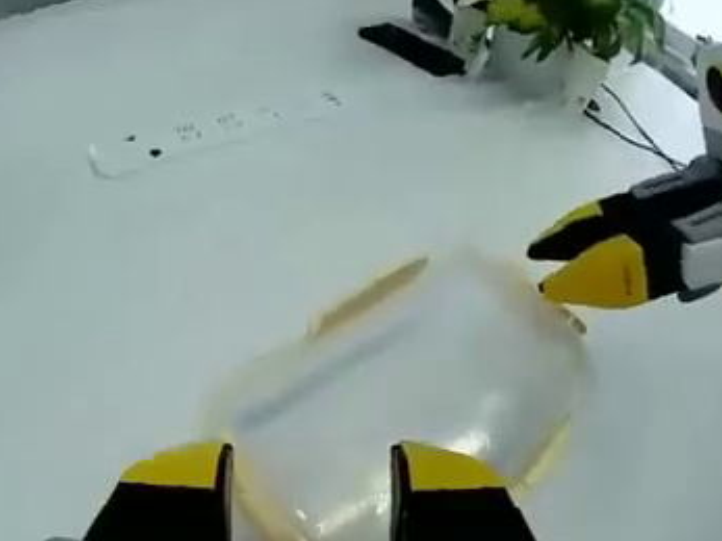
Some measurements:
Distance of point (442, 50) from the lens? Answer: That's 61cm.
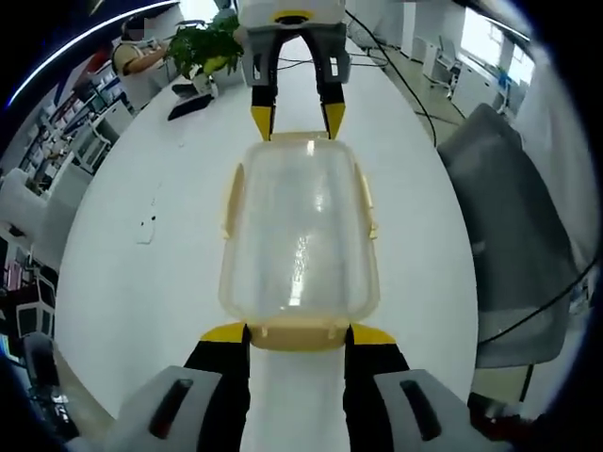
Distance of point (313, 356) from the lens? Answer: That's 21cm.
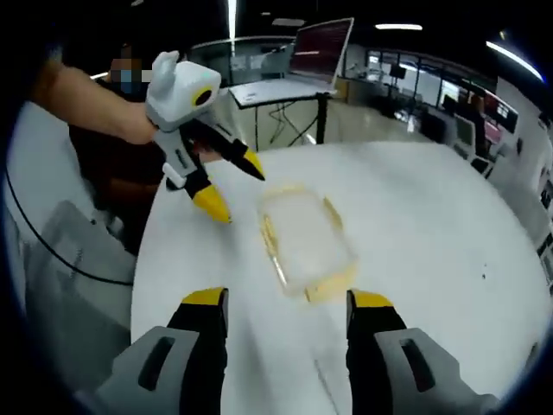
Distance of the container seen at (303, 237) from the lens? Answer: That's 26cm.
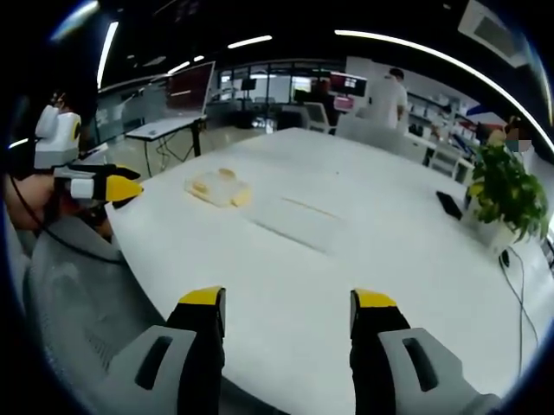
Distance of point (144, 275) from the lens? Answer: That's 22cm.
